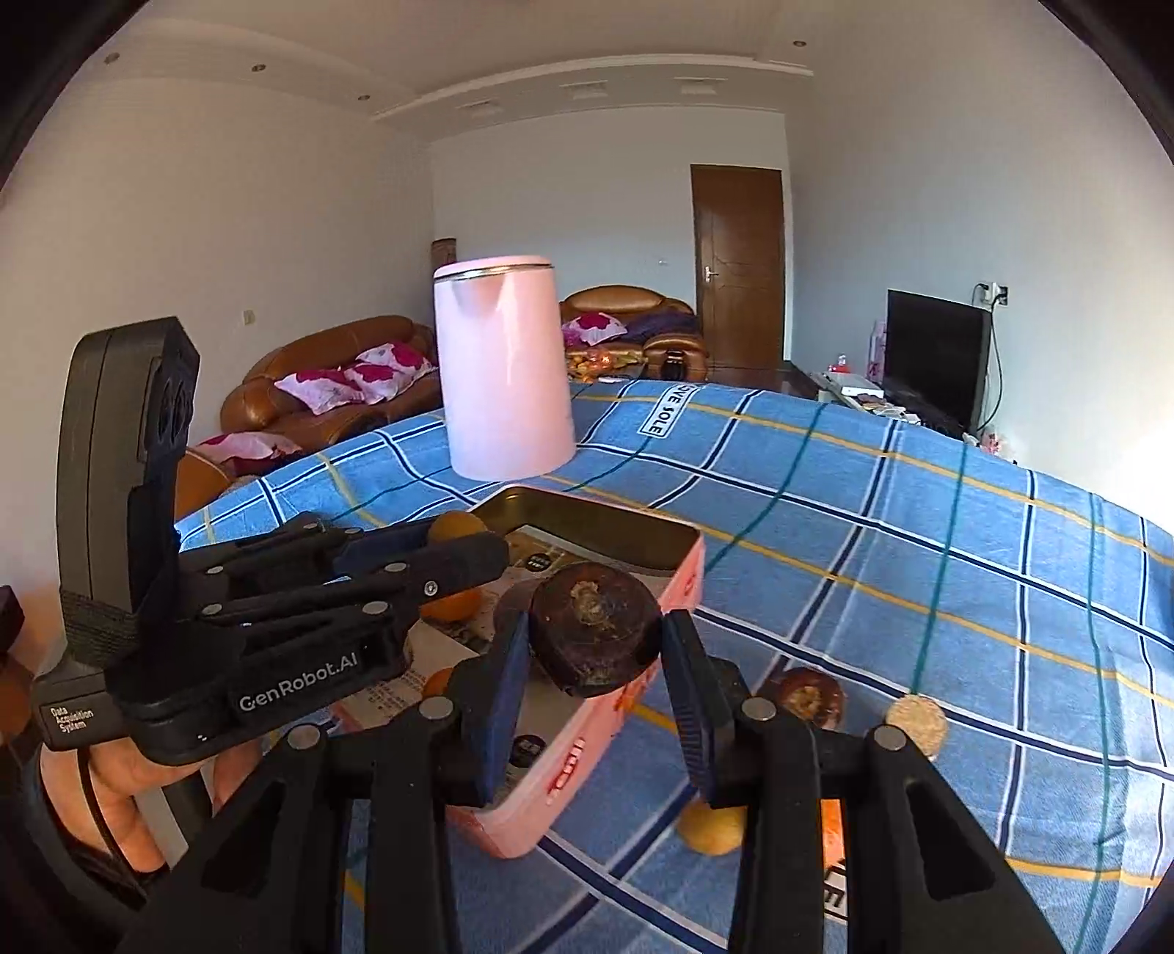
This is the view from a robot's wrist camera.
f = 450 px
### How wide is the dark round fruit @ (595, 637), so I know how far to open the claw? Tell me briefly.
Just about 1.4 in.

### How far back from the lens is the dark round fruit @ (595, 637)? Tell me briefly.
Somewhere near 4.4 in.

